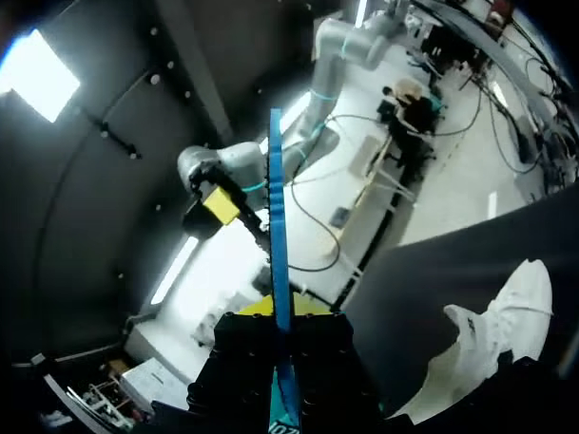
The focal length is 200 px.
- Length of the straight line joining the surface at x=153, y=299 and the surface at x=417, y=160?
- 16.4 feet
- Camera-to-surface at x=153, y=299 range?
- 8.0 feet
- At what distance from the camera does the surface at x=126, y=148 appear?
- 5.3 feet
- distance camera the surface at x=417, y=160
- 9.6 feet
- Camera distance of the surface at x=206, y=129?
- 9.0 feet
